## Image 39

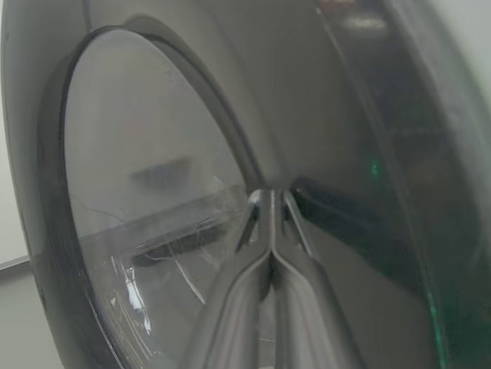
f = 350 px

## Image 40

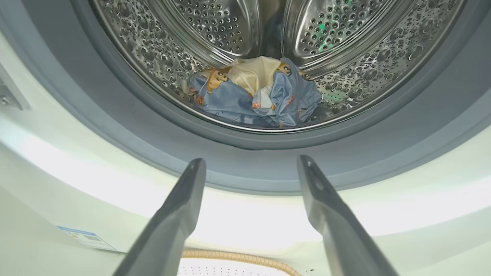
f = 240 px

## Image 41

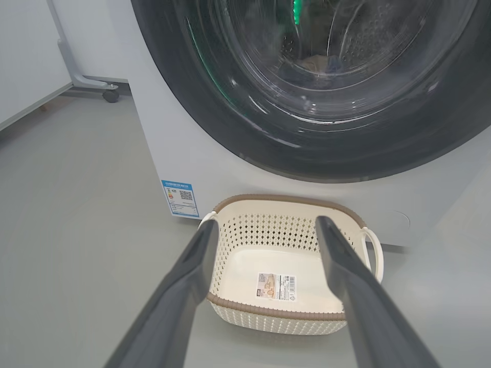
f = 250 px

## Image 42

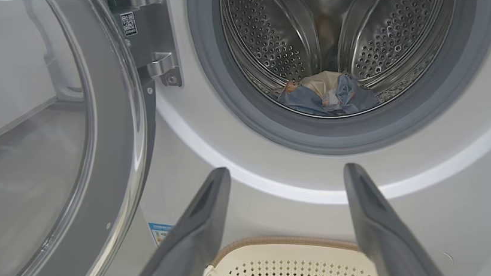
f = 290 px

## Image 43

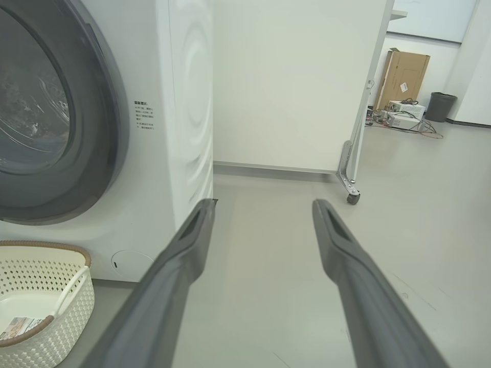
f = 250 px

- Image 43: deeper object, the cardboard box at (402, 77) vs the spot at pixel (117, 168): The cardboard box at (402, 77).
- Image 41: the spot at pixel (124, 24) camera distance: 33.3 centimeters.
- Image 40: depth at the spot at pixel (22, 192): 28.3 centimeters.
